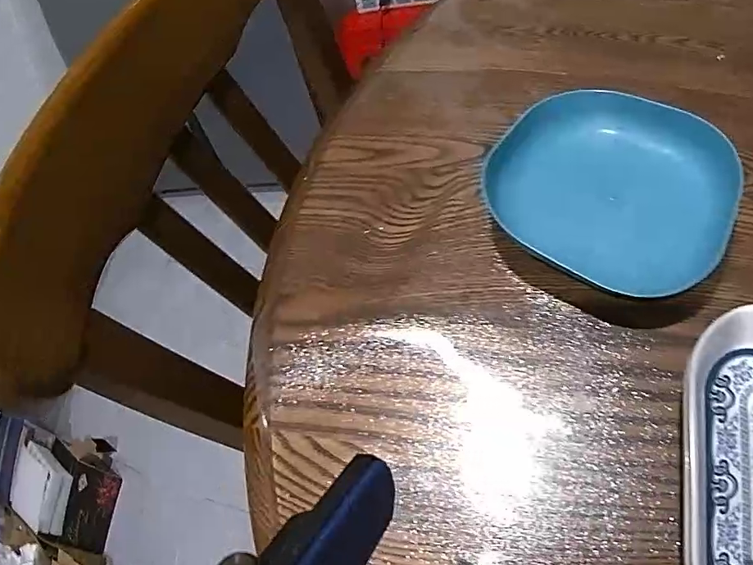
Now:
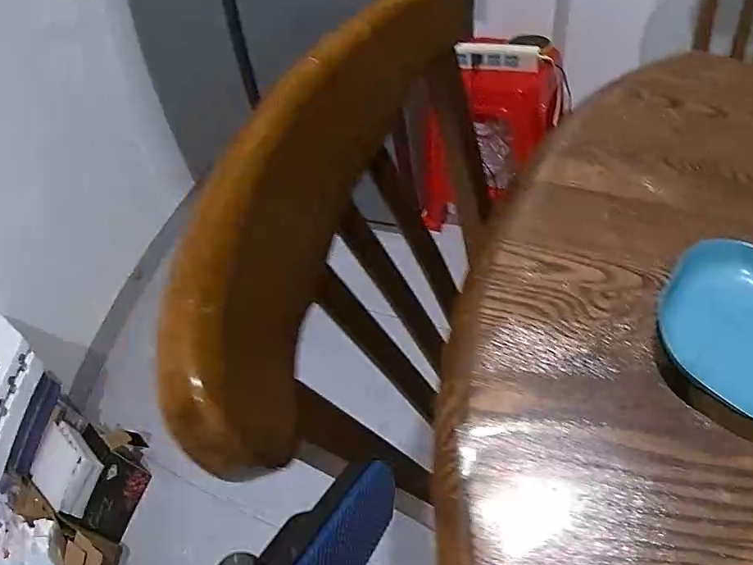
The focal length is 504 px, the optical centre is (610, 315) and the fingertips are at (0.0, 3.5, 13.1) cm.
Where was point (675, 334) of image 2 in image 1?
[509, 203]
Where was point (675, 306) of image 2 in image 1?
[510, 171]
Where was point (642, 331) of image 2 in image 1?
[477, 206]
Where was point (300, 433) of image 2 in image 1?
[85, 363]
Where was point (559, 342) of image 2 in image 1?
[379, 232]
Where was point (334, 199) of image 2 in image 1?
[161, 125]
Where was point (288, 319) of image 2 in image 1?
[91, 247]
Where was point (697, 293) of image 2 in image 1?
[548, 155]
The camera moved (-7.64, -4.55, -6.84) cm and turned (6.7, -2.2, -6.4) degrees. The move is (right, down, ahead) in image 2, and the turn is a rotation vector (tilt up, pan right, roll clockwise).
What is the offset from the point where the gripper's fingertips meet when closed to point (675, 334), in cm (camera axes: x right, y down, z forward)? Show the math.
Same point in image 1: (509, 203)
Lens distortion: small
With the camera's turn undone = (509, 203) rotated by (-6.7, 2.2, 6.4) degrees = (540, 255)
Parallax in x = 540 − 675 = -135 px
Pixels from centre = 540 − 610 = -70 px
Depth = (focal length × move right − pixels from centre × move ahead) / parallax = (504 × (-7.64) − (-70) × (-6.84)) / (-135) = (-3850.56 − 478.8) / (-135) = -4329.36 / (-135) = 32.1 cm
Right of the camera = (x − centre x) × depth / focal length = (675 − 610) × 32.1 / 504 = 4.1 cm
Down from the camera = (y − centre y) × depth / focal length = (334 − 315) × 32.1 / 504 = 1.2 cm
From the fingertips = (right, down, depth) − fingertips = (4.1, 1.2, 32.1) − (0.0, 3.5, 13.1) = (4.1, -2.3, 19.0) cm
Between the fingers? no
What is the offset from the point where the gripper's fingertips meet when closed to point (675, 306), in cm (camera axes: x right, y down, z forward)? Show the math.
Same point in image 1: (510, 171)
Lens distortion: small
With the camera's turn undone = (510, 171) rotated by (-6.7, 2.2, 6.4) degrees = (545, 225)
Parallax in x = 545 − 675 = -130 px
Pixels from centre = 545 − 610 = -65 px
Depth = (focal length × move right − pixels from centre × move ahead) / parallax = (504 × (-7.64) − (-65) × (-6.84)) / (-130) = (-3850.56 − 444.6) / (-130) = -4295.16 / (-130) = 33.0 cm
Right of the camera = (x − centre x) × depth / focal length = (675 − 610) × 33.0 / 504 = 4.3 cm
Down from the camera = (y − centre y) × depth / focal length = (306 − 315) × 33.0 / 504 = -0.6 cm
From the fingertips = (right, down, depth) − fingertips = (4.3, -0.6, 33.0) − (0.0, 3.5, 13.1) = (4.3, -4.1, 19.9) cm
Between the fingers? no
